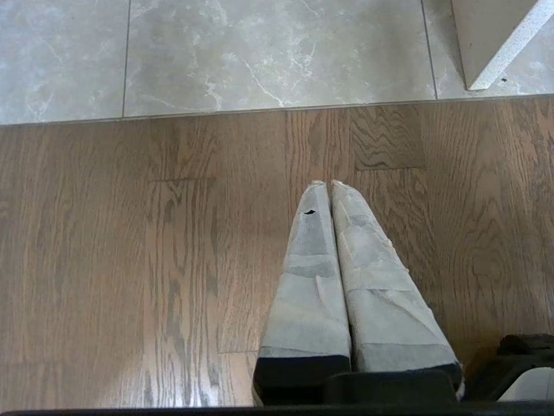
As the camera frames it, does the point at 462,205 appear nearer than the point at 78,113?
Yes

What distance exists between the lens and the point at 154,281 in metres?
0.664

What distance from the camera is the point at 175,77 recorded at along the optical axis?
75.9cm

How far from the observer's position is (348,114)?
0.717 meters

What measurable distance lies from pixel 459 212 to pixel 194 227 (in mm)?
477

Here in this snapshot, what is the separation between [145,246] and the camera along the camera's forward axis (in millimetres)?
679

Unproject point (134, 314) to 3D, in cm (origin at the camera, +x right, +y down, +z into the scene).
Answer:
(-24.4, 18.2, 65.3)

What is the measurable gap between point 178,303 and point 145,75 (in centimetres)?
45.0

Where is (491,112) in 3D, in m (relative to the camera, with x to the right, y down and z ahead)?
(0.411, -0.183, 0.699)

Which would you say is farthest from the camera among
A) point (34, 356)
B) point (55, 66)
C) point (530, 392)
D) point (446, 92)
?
point (55, 66)

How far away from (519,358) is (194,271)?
1.620 feet

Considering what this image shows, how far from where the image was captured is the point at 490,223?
0.653 meters

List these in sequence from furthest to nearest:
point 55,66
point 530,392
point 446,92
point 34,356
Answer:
point 55,66, point 446,92, point 34,356, point 530,392

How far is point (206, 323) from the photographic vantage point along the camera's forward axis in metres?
0.642

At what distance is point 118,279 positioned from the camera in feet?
2.194

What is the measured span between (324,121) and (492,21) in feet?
1.058

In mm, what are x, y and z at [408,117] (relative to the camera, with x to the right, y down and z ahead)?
(252, -172, 708)

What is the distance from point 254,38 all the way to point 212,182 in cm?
31.3

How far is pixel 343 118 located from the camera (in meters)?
0.716

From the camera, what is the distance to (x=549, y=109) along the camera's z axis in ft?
2.271

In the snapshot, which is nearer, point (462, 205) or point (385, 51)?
point (462, 205)

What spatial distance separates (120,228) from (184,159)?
0.558 feet

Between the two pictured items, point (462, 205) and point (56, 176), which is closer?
point (462, 205)
